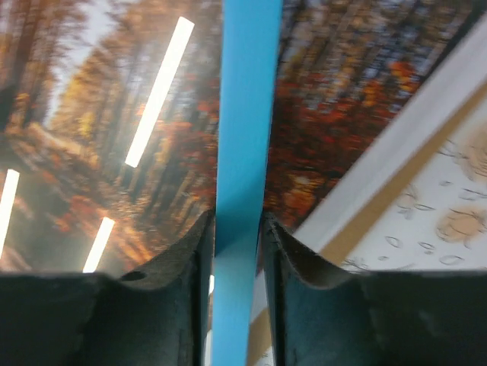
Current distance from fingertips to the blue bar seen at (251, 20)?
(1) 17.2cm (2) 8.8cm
2
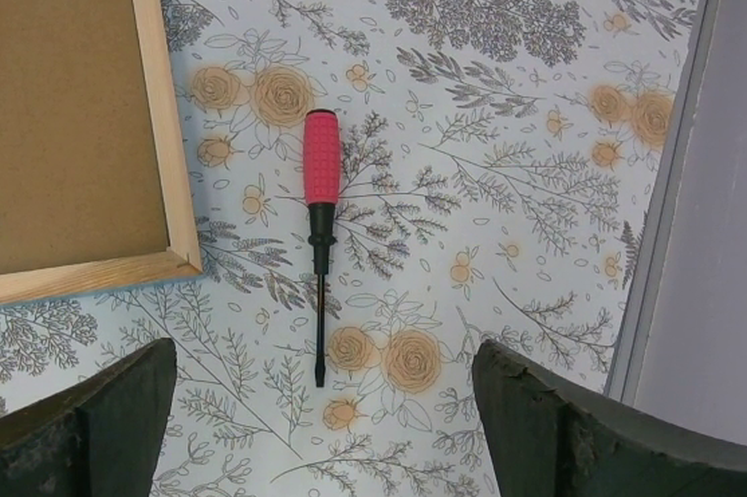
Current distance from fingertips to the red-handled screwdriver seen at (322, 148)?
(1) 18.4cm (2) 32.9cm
1
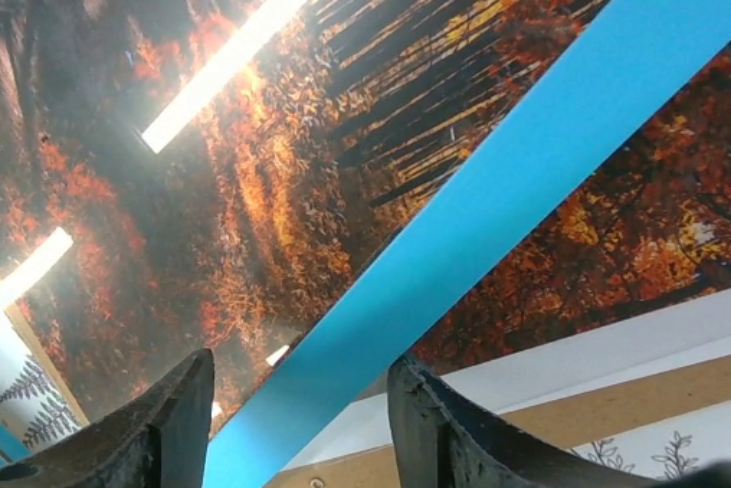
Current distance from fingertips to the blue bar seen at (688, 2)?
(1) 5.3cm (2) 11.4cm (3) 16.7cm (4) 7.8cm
2
